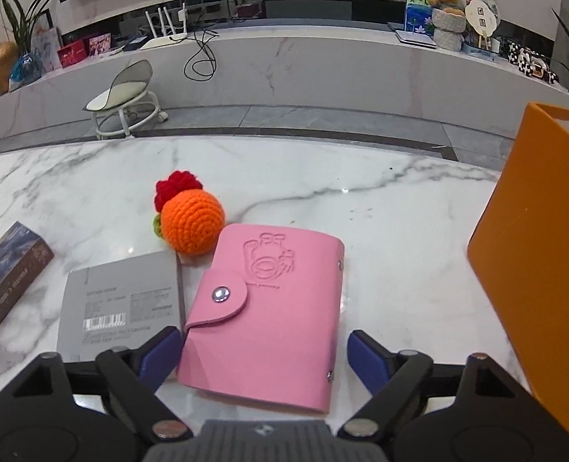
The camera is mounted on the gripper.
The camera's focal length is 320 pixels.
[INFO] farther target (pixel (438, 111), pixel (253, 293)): Pixel (438, 111)
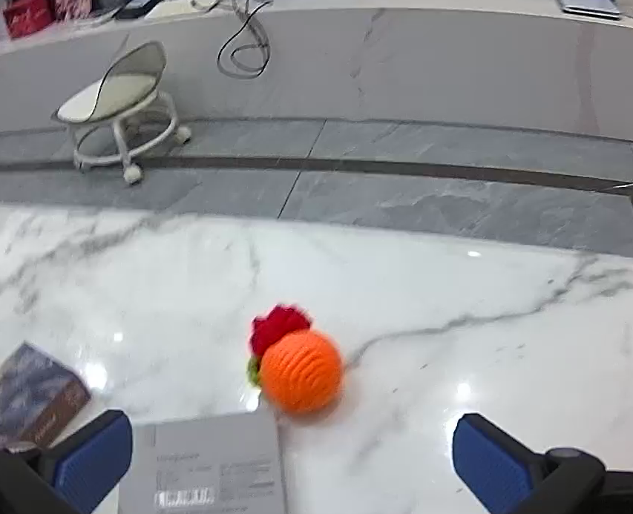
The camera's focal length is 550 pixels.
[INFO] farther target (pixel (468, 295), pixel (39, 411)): Pixel (468, 295)
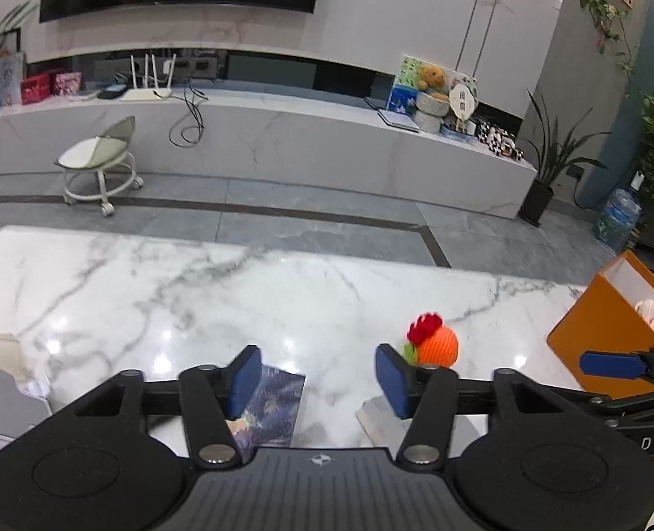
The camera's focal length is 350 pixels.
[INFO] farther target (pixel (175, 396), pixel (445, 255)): Pixel (445, 255)
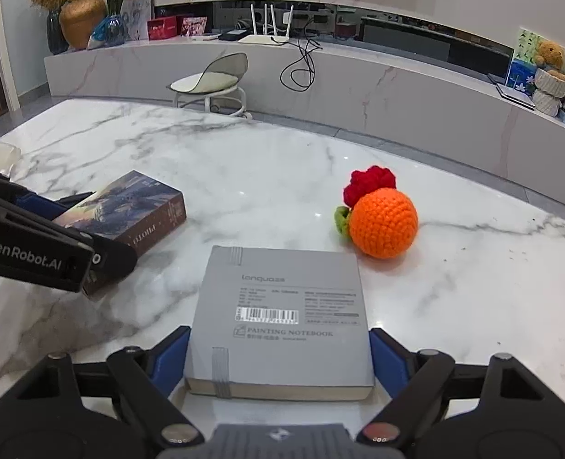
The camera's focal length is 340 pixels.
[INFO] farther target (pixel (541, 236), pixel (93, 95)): Pixel (93, 95)
